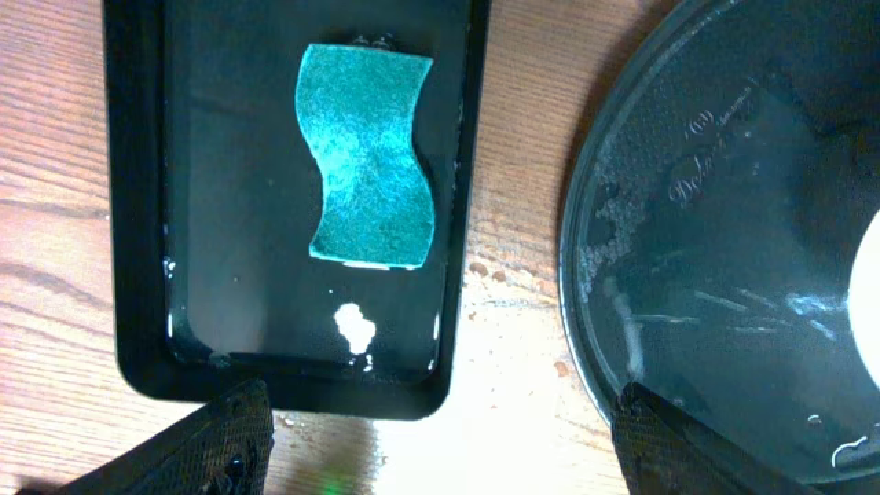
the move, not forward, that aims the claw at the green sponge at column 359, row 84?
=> 0.043 m left and 0.047 m up, then it's aligned.
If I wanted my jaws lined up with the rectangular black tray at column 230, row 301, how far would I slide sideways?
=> I'd say 0.133 m left.
